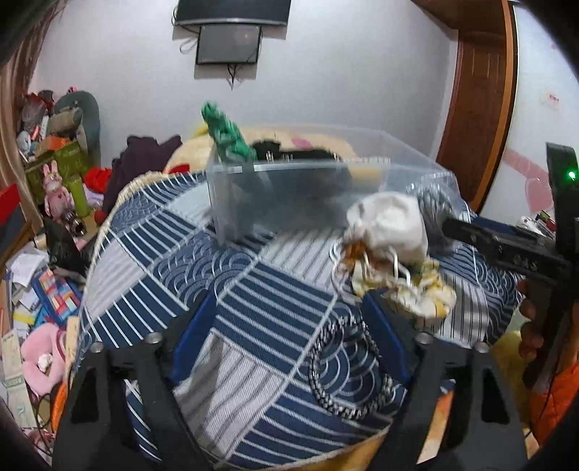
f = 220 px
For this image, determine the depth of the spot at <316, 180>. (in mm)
Somewhere near 180 millimeters.
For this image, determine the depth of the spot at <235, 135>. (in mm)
Somewhere near 175 millimeters.
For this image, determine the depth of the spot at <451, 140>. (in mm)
Somewhere near 1659 millimeters.
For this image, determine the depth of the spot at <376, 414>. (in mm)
Somewhere near 90 millimeters.
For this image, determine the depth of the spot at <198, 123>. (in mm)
Somewhere near 1298 millimeters.
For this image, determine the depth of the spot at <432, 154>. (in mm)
Somewhere near 1936 millimeters.
